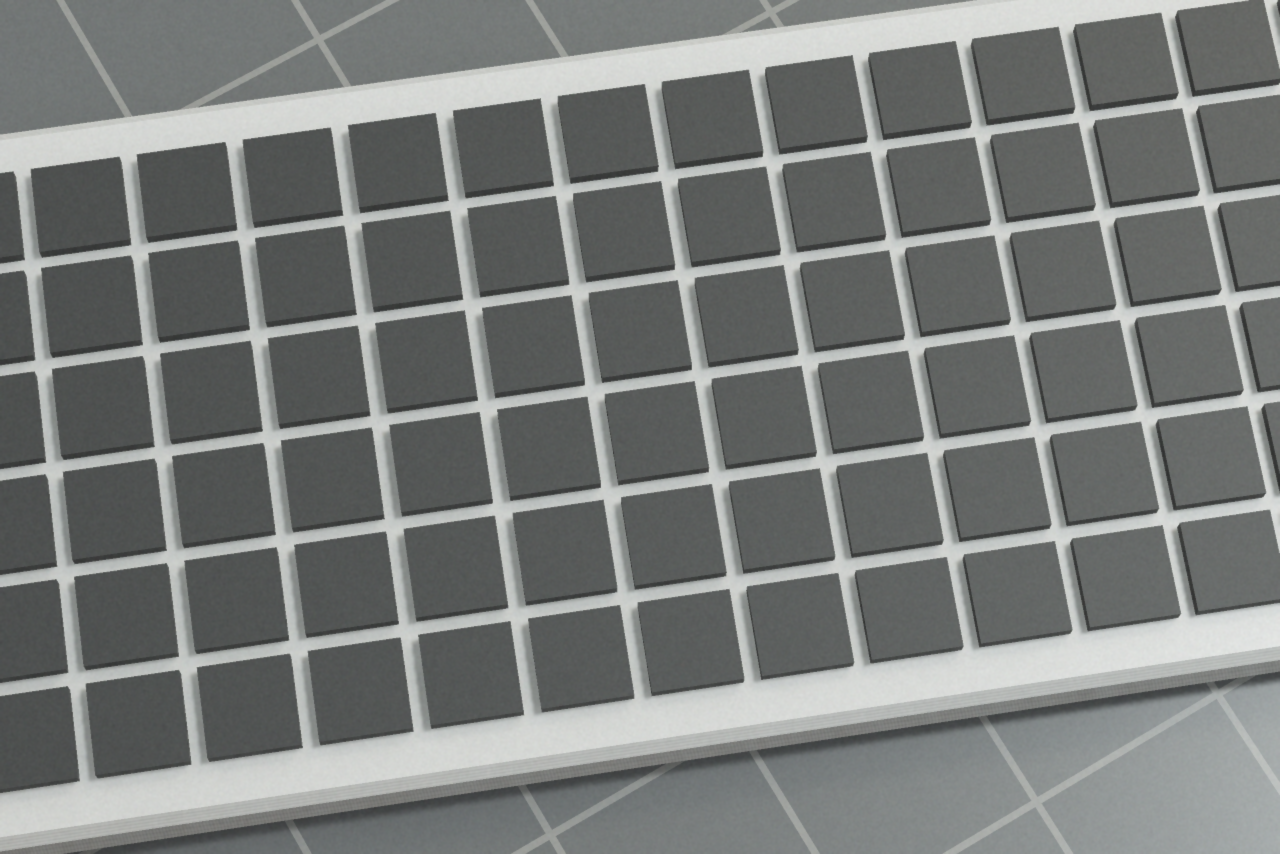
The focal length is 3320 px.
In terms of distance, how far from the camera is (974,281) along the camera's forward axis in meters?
0.59

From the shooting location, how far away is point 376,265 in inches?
23.12

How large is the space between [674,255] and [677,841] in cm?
10.4

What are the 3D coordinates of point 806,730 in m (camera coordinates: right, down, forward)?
(0.029, 0.052, 0.568)

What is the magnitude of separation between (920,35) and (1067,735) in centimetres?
13.0

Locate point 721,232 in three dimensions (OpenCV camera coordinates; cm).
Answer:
(1.4, -3.5, 59.0)

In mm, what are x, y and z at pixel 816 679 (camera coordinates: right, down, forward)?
(30, 43, 569)

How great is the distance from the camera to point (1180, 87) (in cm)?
60.2

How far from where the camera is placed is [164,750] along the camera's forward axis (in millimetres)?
561

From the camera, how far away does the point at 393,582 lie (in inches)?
22.56

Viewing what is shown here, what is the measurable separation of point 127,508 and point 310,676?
0.142 feet

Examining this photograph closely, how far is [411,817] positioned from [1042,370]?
0.14 metres

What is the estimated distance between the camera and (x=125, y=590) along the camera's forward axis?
0.57m

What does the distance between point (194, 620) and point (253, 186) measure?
0.262 ft

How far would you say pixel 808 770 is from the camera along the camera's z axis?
0.58 m

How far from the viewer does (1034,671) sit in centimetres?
57.0

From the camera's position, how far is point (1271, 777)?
1.899ft

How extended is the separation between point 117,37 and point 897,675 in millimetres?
189

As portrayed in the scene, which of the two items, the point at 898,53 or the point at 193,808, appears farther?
the point at 898,53
